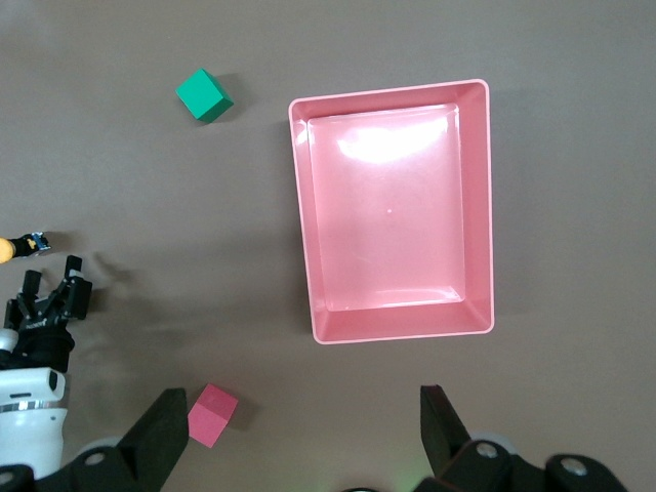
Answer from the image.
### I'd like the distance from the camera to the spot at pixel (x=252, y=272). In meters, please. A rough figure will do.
About 0.63 m.

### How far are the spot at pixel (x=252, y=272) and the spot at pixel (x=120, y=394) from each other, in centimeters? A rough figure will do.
I'd say 33 cm.

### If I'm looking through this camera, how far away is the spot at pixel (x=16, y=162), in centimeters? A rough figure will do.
62 cm, roughly.

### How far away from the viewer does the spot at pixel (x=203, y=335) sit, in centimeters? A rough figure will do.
Maybe 66 cm.

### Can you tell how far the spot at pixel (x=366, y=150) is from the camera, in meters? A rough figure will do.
Somewhere near 0.58 m.

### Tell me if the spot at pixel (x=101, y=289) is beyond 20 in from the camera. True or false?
true

